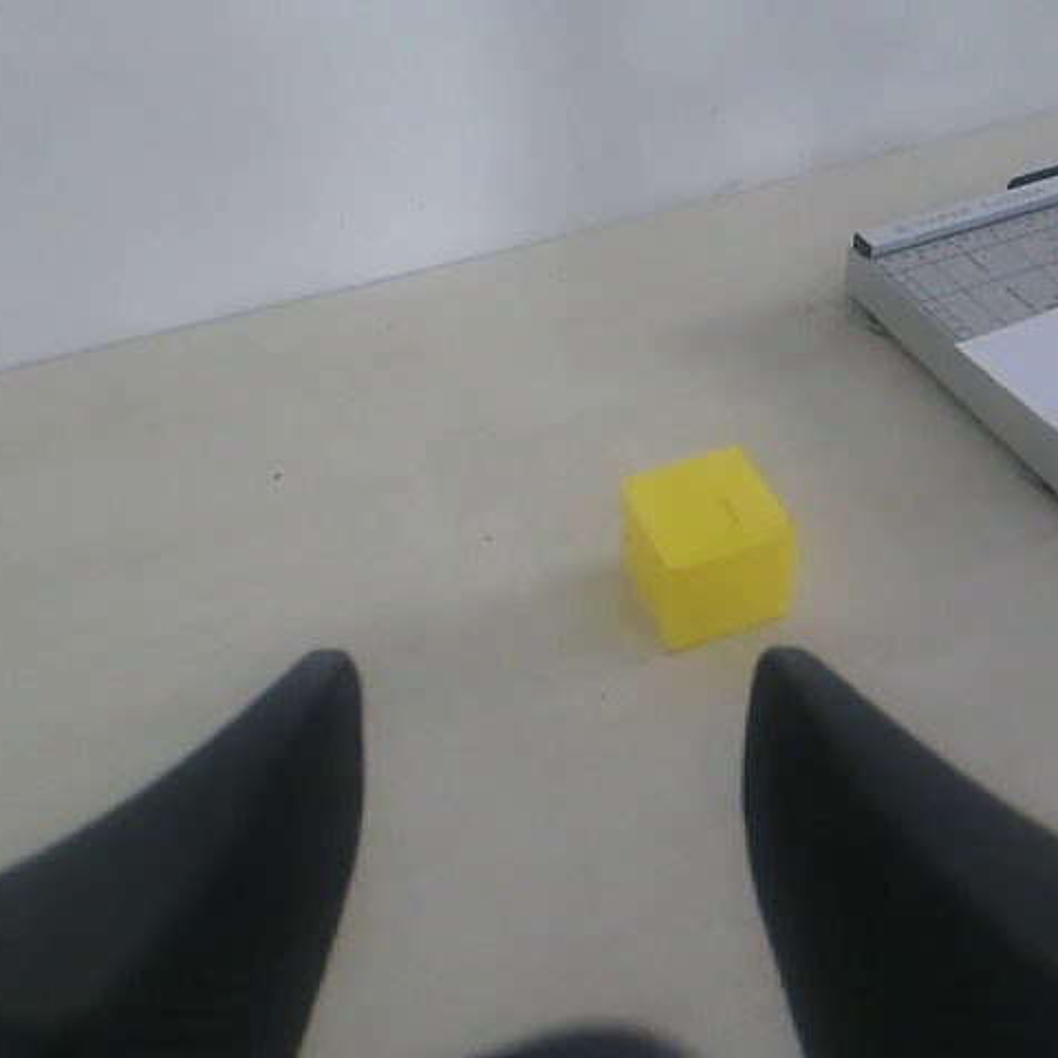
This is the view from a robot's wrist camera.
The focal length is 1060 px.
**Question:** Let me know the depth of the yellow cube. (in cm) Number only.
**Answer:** 46.8

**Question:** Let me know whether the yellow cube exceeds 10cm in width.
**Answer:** no

